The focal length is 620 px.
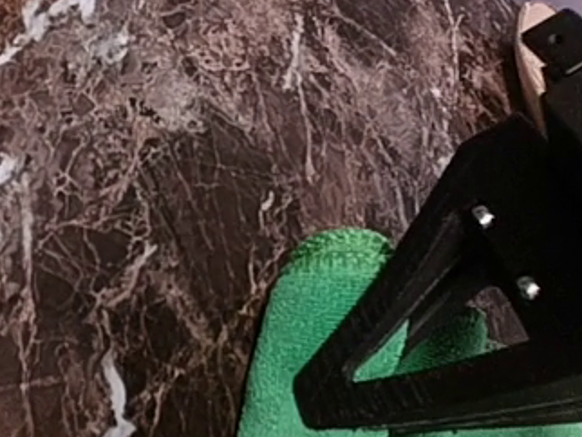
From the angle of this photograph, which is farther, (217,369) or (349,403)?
(217,369)

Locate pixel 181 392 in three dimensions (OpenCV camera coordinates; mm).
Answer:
(-28, 45, 155)

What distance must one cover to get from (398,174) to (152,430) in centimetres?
15.0

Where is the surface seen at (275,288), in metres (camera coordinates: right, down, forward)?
(-0.004, 0.019, 0.173)

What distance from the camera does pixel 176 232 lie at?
0.572 ft

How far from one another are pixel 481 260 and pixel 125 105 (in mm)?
112

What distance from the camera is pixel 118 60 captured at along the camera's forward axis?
18.6 centimetres

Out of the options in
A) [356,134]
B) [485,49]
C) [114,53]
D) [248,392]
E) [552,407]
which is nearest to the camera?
[552,407]

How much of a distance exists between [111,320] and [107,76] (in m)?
0.08

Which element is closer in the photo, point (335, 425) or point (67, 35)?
point (335, 425)

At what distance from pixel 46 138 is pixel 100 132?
0.056 feet

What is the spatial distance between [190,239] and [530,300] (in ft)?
0.32

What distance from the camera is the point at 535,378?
0.12 m

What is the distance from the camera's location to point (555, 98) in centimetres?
11.4

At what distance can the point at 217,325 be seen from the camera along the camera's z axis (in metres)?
0.17

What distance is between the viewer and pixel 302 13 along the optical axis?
0.26 m

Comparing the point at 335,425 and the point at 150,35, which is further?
the point at 150,35

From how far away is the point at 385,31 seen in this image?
29.6cm

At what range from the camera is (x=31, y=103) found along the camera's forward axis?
0.16 meters

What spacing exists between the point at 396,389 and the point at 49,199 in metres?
0.10

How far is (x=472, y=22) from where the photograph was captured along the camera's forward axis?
37.3cm

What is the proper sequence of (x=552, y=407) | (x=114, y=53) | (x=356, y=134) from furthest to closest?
(x=356, y=134), (x=114, y=53), (x=552, y=407)

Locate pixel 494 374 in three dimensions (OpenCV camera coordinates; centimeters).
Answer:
(4.3, 3.2, 12.2)
